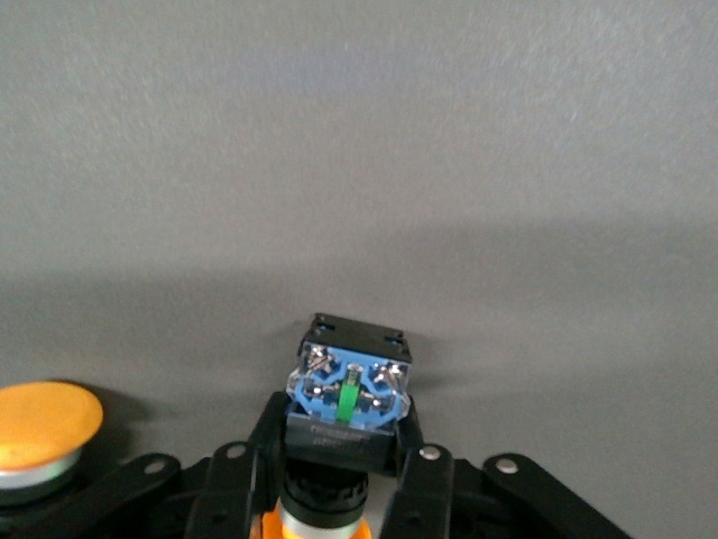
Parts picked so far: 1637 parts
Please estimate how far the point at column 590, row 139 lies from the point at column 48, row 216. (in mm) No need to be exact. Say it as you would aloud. one hundred eighty-two millimetres
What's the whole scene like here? A plain grey surface fills most of the view, with a soft shadow falling across it. Along the bottom, black gripper fingers with visible screws close around a part that has a blue block and a green piece in it. Another part with a rounded yellow-orange top sits nearby.
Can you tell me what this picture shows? It shows a black gripper around a part with a blue and black block, above a plain grey surface, with a yellow-orange capped part off to one side.
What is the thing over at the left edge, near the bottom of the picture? It's a round part with a yellow-orange cap and a silver ring beneath it, like a push button.
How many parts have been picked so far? So far, 1637 parts have been picked.
